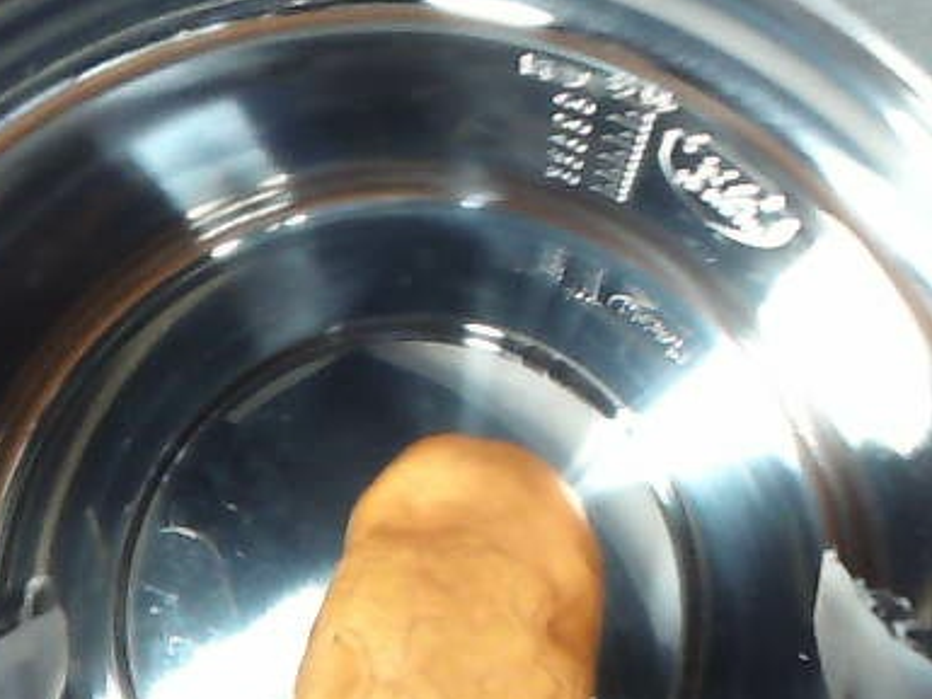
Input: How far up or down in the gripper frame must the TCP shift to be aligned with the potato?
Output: Down 3.5 cm
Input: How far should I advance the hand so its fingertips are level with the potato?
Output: 3.5 cm
